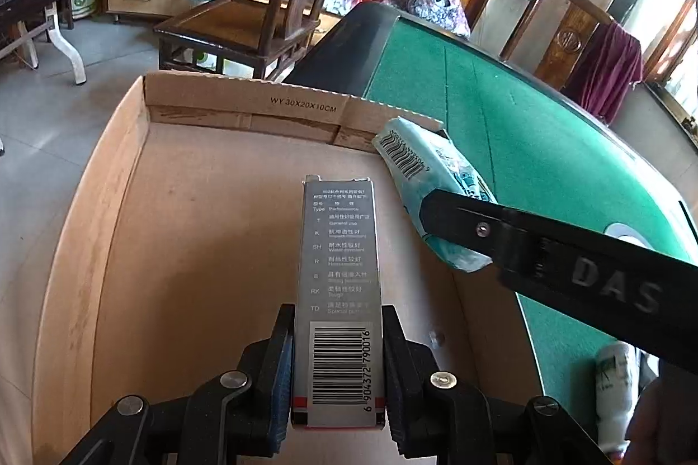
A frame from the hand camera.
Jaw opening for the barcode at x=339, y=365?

1.6 cm

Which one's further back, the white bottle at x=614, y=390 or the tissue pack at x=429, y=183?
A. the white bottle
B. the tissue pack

A

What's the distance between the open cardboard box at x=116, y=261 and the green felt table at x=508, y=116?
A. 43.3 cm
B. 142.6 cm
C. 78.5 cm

A

